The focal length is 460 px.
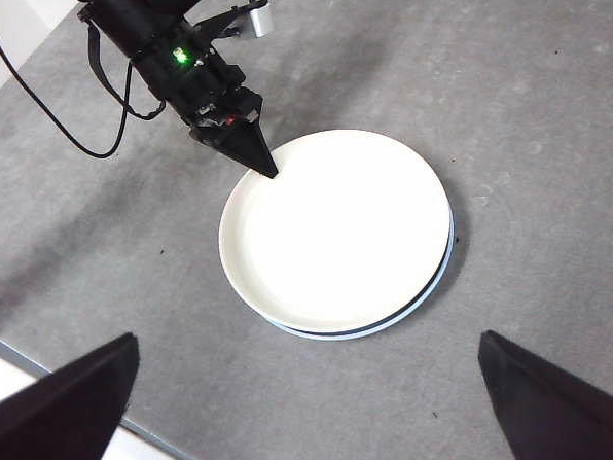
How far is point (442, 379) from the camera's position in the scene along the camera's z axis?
0.354 meters

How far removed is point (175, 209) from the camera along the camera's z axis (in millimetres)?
516

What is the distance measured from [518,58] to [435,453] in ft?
1.295

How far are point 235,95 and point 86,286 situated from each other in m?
0.260

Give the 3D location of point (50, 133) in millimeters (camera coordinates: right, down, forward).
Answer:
(-358, -136, 656)

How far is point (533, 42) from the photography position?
0.492m

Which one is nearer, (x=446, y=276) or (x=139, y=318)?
(x=446, y=276)

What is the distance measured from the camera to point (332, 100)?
534 millimetres

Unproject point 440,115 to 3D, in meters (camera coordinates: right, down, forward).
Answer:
(0.138, -0.118, 0.480)

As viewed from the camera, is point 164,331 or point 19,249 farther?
point 19,249

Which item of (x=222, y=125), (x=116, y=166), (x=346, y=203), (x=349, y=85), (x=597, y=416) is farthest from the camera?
(x=116, y=166)

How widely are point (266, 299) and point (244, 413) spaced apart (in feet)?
0.311

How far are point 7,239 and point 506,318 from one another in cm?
56.4

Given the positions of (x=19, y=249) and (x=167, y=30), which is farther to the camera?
(x=19, y=249)

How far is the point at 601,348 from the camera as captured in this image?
333 millimetres

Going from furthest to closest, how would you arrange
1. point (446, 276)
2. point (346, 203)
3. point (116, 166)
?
point (116, 166), point (346, 203), point (446, 276)

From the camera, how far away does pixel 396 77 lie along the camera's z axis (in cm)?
52.4

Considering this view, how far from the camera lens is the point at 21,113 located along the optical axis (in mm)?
703

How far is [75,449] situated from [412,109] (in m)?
0.464

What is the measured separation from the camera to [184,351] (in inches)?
16.80

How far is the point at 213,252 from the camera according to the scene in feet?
1.550

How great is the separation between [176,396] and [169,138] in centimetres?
31.7

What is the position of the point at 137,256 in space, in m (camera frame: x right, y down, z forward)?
(-0.181, 0.029, 0.498)
